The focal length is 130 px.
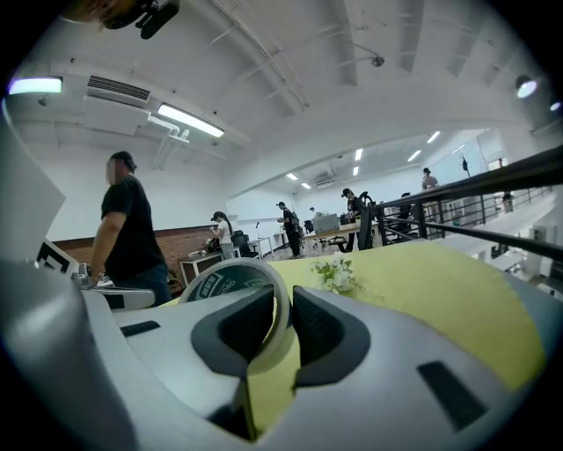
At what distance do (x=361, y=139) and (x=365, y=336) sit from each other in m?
2.868

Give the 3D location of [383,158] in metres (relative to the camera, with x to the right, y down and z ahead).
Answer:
(3.942, -2.551, 4.208)

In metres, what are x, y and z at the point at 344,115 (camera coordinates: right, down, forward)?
(1.204, -2.094, 2.053)

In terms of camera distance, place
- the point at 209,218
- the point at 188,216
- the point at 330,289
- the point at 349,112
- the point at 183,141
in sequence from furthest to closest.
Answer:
the point at 209,218 → the point at 188,216 → the point at 349,112 → the point at 183,141 → the point at 330,289

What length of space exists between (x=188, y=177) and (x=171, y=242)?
5.225 ft

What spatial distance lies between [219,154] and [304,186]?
12.369ft

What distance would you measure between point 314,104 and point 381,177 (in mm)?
4384

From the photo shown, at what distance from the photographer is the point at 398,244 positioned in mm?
597

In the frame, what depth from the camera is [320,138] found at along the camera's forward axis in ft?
7.648

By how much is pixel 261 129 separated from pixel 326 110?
1.545 meters

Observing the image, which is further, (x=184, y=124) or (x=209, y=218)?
(x=209, y=218)

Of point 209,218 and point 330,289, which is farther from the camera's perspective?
point 209,218

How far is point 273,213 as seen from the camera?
18.855 feet

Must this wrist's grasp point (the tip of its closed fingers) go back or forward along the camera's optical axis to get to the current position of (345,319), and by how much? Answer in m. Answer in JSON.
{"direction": "back", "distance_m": 0.048}

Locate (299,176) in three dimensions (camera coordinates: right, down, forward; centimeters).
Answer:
(71.4, -197.6, 548.0)

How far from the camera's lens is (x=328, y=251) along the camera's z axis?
143.14 inches

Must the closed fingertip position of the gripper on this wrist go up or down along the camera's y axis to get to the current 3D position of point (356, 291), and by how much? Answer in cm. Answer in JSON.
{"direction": "down", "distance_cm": 14.6}

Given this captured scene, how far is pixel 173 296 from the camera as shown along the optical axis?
6.449 ft

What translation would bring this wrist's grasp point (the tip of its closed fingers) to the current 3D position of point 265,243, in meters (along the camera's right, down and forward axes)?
(-0.665, 0.735, 4.941)

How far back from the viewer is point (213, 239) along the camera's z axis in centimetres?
295.3

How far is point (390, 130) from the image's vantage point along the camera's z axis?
5.657ft

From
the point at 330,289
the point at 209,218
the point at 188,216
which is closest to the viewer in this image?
the point at 330,289

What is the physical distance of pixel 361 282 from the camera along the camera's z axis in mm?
375

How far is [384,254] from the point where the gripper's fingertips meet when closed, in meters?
0.669

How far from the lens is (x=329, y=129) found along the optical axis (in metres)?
2.228

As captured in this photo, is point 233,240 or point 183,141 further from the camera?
point 233,240

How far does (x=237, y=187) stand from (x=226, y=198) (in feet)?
1.873
